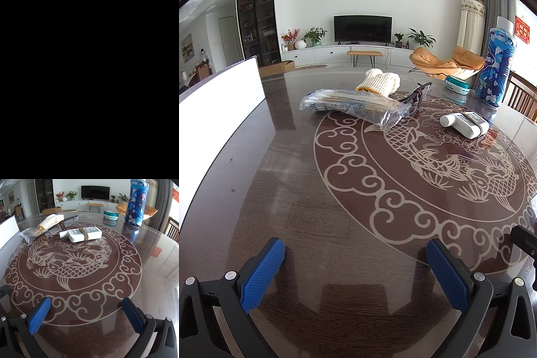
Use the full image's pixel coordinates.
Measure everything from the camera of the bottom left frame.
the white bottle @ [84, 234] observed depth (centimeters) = 19.3
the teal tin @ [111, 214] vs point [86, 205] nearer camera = teal tin @ [111, 214]
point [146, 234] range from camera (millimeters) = 281
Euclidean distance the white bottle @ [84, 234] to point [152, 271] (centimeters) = 18.3
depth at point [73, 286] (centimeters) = 12.7
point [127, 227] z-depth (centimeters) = 30.0
